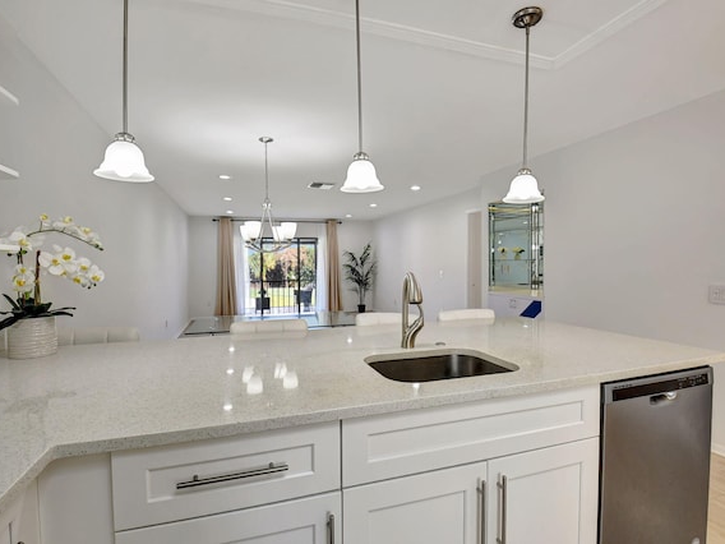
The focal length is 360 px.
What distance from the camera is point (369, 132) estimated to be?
10.3 feet

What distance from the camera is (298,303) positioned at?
913 centimetres

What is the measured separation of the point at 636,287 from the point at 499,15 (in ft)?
8.05

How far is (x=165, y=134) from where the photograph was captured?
3.08 meters

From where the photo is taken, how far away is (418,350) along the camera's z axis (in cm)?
157

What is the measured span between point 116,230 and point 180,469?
10.1ft

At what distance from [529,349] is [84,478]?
5.22ft

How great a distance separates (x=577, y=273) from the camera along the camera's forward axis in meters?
3.49

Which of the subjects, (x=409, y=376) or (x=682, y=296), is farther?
(x=682, y=296)

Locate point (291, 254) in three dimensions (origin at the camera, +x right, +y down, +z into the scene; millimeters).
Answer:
(-1829, -441, 9074)

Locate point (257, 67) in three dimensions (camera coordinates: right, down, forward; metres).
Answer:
(-0.62, -1.20, 2.07)

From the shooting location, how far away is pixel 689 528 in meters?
1.44

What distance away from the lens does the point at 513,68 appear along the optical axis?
2143 millimetres

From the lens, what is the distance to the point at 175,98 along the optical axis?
2.43 m

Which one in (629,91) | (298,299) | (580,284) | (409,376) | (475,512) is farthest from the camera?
(298,299)

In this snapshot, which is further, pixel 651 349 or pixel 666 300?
pixel 666 300

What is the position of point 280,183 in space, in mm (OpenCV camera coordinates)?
(-1180, -1264, 5037)

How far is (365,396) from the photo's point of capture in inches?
40.4

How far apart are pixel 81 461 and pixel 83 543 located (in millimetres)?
190

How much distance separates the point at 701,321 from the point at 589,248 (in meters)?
1.01

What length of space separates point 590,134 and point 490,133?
0.92 metres

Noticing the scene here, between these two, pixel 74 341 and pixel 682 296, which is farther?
pixel 682 296

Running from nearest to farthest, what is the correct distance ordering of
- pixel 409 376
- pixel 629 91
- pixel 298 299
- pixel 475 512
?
pixel 475 512 → pixel 409 376 → pixel 629 91 → pixel 298 299
